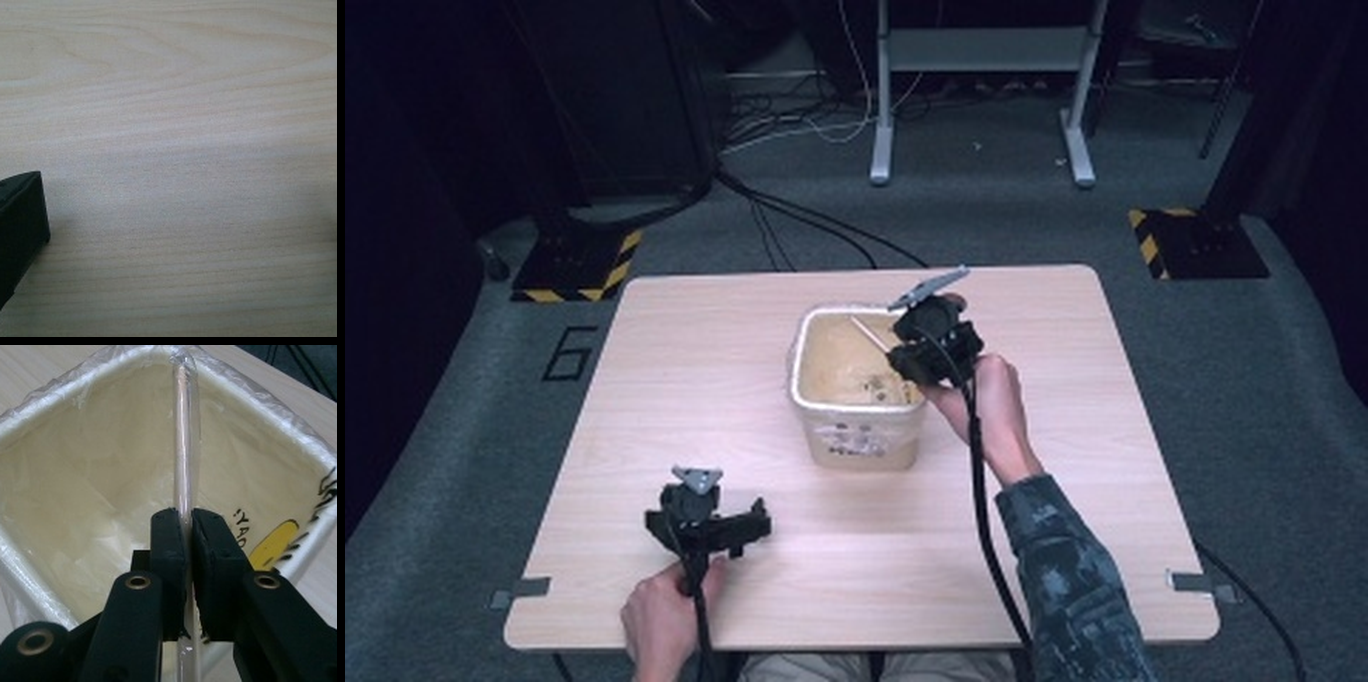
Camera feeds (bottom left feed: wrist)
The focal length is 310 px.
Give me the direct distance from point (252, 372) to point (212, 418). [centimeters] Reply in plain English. The distance separating point (252, 372) and point (212, 418) is roughly 24.5 cm.
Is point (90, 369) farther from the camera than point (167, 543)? Yep.
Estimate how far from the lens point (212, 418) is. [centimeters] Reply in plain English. From the look of it, point (212, 418) is 20.9 cm from the camera.
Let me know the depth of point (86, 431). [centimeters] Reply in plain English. Measured from the camera, point (86, 431) is 20.2 cm away.
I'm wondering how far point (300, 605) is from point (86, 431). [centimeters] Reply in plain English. The vector from point (86, 431) to point (300, 605) has a length of 17.7 cm.
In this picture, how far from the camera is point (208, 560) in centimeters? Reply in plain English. The scene depth at point (208, 560) is 7.9 cm.
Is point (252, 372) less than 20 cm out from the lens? Nope.
